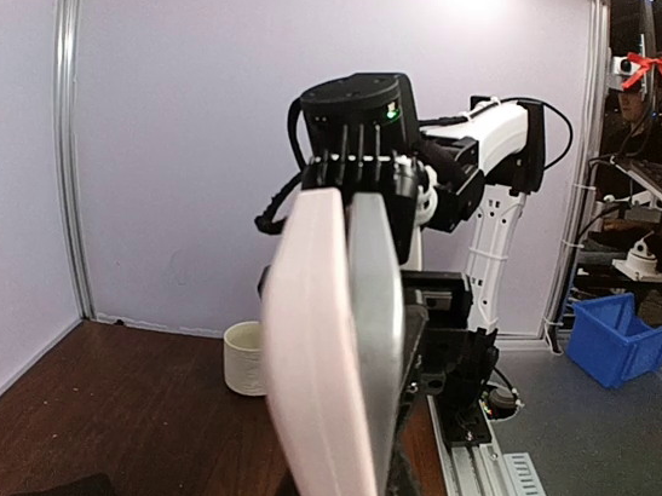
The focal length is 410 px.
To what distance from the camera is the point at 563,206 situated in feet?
2.271

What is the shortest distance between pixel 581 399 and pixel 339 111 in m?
0.648

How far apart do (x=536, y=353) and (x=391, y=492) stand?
777mm

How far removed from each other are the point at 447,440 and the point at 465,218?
366mm

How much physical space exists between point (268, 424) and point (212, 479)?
0.414ft

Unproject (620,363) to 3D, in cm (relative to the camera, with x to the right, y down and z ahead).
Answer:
(50.2, 20.1, 56.6)

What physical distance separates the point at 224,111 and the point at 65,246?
0.453 m

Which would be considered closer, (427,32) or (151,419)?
(151,419)

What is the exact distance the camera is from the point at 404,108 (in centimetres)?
22.2

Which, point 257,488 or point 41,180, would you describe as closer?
point 257,488

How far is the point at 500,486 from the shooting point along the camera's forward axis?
1.382ft

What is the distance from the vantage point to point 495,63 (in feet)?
2.044

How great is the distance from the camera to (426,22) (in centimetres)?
61.2

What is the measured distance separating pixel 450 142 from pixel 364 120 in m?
0.130

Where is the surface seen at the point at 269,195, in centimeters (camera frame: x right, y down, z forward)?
(-11.2, -9.5, 72.8)

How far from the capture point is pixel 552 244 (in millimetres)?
717

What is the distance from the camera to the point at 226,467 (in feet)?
1.491

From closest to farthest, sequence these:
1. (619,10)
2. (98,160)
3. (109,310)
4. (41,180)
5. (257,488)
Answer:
(257,488) < (619,10) < (41,180) < (98,160) < (109,310)

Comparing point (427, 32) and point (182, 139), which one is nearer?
point (427, 32)

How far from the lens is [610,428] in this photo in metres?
0.495

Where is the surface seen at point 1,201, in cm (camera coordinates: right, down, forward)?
(-57.9, -8.3, 55.4)

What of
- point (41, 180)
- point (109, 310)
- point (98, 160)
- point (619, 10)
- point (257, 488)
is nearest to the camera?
point (257, 488)

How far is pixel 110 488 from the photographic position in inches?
14.62
